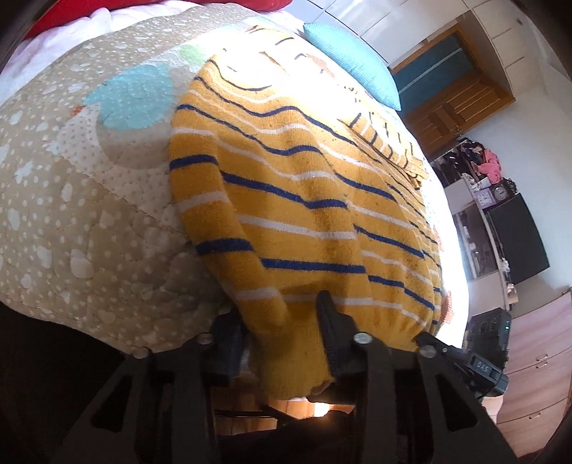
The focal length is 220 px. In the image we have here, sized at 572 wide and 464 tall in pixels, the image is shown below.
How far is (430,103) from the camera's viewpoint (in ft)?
7.459

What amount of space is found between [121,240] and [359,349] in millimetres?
112

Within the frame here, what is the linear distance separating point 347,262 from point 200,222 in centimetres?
8.4

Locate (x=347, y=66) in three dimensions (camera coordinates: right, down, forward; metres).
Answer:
(0.202, -0.547, 0.520)

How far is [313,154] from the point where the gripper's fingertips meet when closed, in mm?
95

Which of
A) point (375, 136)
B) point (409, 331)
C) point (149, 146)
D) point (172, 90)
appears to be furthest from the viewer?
point (375, 136)

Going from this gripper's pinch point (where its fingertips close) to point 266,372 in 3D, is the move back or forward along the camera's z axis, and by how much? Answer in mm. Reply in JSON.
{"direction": "back", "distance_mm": 35}

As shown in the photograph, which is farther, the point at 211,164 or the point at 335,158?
the point at 335,158

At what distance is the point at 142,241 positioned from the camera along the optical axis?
8.7 centimetres

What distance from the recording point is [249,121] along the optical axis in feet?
0.455

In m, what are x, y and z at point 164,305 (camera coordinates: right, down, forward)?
(-0.059, 0.033, 0.093)

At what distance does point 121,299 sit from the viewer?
0.269ft

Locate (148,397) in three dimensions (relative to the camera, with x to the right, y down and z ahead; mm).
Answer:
(-45, 53, 48)

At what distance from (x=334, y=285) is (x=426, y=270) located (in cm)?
13.0

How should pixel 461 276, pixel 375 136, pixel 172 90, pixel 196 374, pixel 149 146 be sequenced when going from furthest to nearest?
pixel 461 276 > pixel 375 136 > pixel 172 90 > pixel 149 146 > pixel 196 374

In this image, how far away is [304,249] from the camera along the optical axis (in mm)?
123

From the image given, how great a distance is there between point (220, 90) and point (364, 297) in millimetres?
181

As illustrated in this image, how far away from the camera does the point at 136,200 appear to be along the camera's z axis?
0.086 m

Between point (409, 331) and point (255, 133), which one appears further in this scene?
point (409, 331)

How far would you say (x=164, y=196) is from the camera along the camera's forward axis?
0.310 ft

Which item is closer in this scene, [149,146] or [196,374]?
[196,374]

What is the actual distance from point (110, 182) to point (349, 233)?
0.445 ft

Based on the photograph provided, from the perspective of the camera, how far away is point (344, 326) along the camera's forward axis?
0.285 feet

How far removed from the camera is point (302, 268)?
11.9 cm

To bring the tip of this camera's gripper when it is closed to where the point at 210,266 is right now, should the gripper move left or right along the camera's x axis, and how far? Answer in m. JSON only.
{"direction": "left", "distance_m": 0.033}

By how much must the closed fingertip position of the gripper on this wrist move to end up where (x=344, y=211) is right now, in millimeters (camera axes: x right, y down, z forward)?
(38, -52, 4)

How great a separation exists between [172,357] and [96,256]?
0.058 meters
